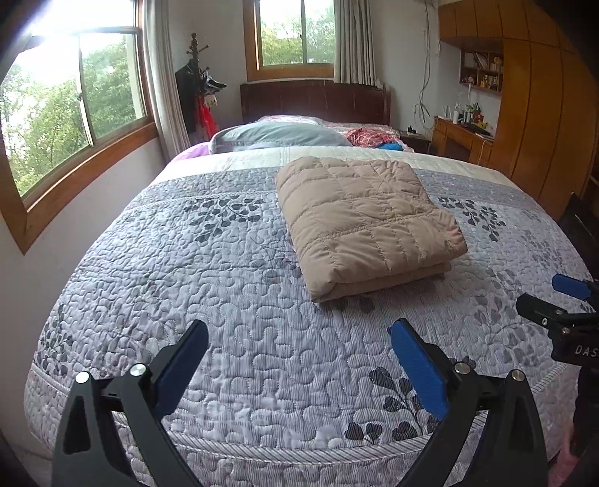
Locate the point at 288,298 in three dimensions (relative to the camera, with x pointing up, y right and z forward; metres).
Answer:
(-0.057, -0.014, 0.297)

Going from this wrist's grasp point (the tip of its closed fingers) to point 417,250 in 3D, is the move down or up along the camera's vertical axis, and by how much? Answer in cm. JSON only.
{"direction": "up", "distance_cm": 4.1}

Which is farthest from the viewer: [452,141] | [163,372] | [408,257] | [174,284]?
[452,141]

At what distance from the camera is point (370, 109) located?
7.515 ft

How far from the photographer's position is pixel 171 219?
0.448m

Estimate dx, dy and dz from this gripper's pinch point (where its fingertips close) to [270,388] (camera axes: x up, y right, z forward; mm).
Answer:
(-107, -30, 83)

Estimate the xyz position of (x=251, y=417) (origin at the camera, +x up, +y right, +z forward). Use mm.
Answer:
(-166, -48, 189)

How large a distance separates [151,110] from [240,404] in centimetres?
219.6

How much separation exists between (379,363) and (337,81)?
111.32 inches

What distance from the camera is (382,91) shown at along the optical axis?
83.95 inches

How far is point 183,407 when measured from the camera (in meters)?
0.190

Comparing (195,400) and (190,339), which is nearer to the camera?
(190,339)

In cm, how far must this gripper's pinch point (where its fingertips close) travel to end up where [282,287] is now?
18.1

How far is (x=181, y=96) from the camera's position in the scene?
1.572 metres

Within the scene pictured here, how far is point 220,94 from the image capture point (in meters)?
2.211

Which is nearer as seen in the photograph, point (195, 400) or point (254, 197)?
point (195, 400)

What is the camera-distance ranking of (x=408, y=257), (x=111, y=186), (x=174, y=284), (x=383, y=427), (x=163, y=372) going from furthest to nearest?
1. (x=111, y=186)
2. (x=174, y=284)
3. (x=408, y=257)
4. (x=383, y=427)
5. (x=163, y=372)

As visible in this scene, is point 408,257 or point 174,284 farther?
point 174,284

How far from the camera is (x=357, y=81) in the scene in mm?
2065

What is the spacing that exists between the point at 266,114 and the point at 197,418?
2905 millimetres

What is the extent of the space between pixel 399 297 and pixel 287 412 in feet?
0.668

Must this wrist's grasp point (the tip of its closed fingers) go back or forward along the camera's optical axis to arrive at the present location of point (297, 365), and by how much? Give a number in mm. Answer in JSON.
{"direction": "forward", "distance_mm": 102}

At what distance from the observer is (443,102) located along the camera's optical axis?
213.1cm

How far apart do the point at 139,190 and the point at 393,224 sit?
5.822ft

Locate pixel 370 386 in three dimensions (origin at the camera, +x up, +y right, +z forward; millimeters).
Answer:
(-141, 77, 210)

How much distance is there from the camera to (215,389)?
0.211 meters

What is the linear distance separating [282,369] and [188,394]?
11.4cm
